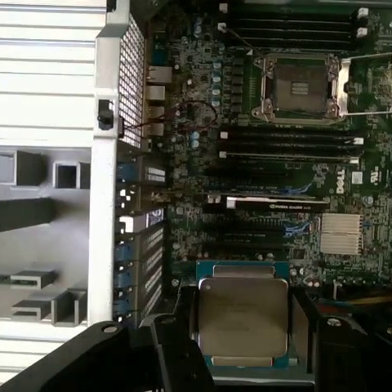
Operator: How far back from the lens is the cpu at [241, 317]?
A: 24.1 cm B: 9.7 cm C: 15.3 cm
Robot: C: 15.3 cm
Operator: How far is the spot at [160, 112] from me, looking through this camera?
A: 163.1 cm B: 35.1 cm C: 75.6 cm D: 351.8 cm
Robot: B: 35.1 cm
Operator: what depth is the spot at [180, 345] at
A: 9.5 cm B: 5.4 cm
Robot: A: 9.5 cm
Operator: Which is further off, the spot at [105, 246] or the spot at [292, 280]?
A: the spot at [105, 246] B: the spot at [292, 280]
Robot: B: the spot at [292, 280]
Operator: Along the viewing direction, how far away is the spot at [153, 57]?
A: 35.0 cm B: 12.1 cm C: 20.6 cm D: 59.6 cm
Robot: A: 35.0 cm
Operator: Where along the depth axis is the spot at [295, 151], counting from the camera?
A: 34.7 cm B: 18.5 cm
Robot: A: 34.7 cm
